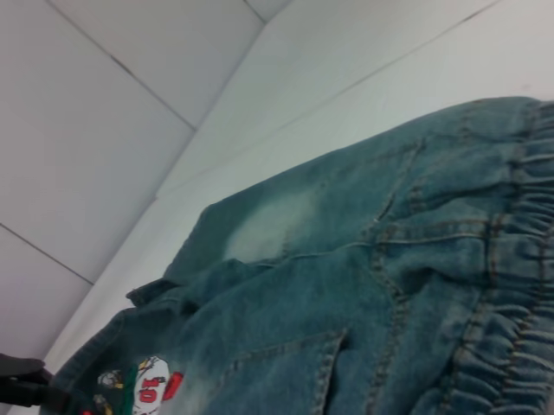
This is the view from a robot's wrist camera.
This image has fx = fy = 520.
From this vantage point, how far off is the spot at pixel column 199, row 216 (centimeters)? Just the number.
70.3
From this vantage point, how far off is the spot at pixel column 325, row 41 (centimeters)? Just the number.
81.7
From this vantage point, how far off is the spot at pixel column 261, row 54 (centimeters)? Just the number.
113.7
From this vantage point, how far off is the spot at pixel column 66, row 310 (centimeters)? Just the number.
91.5
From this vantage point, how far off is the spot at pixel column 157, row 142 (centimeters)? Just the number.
107.0
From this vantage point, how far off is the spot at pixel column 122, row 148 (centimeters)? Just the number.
102.1
